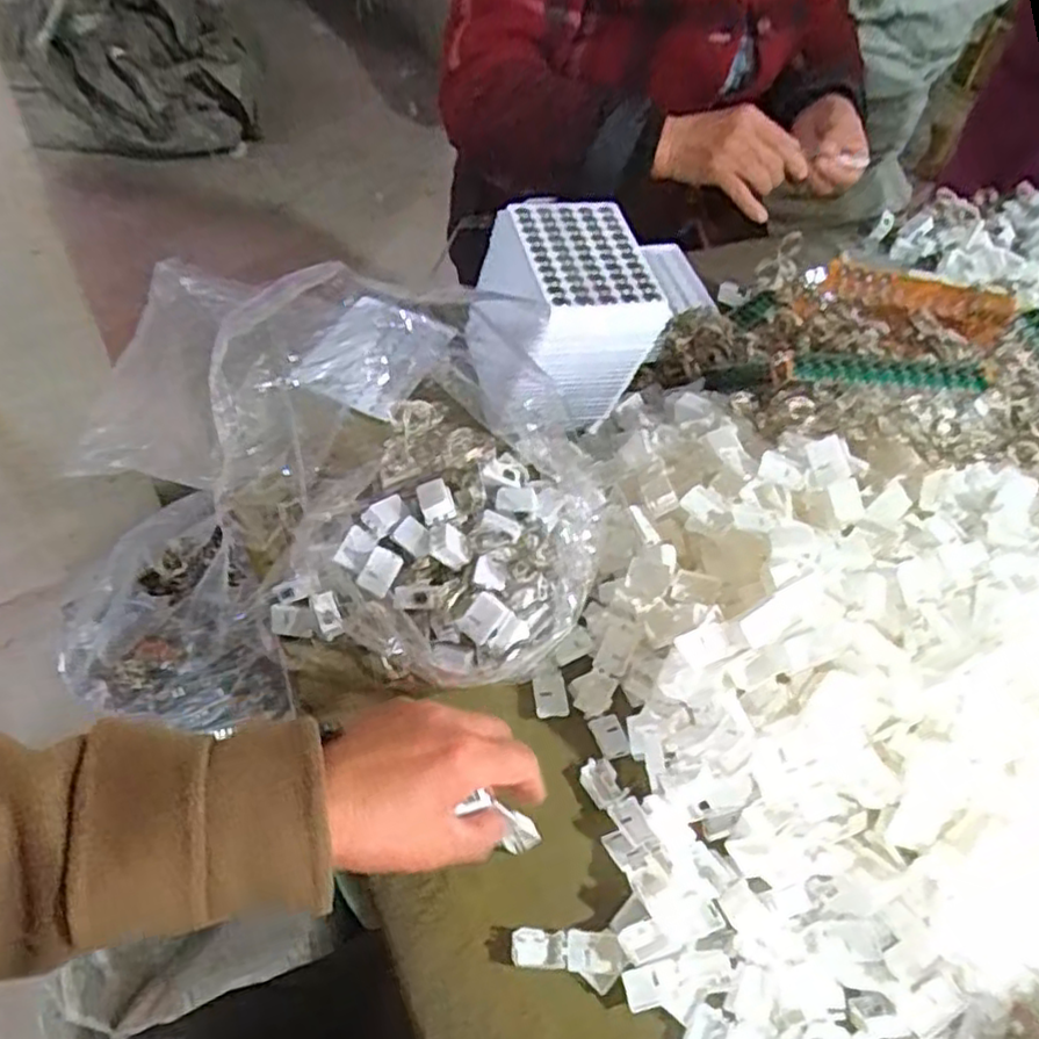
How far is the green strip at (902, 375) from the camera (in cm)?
49.8
